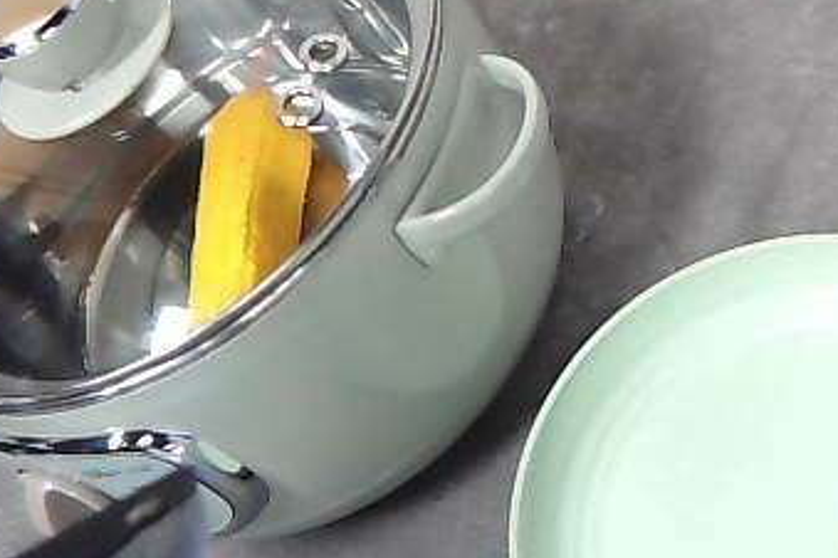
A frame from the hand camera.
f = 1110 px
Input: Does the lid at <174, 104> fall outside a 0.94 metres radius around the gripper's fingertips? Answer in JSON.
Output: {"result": false}
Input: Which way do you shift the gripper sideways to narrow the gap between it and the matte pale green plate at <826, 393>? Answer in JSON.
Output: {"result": "right"}
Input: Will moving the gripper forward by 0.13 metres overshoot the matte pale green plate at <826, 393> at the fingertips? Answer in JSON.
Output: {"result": false}
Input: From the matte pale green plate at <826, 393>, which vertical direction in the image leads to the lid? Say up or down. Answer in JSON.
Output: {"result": "up"}
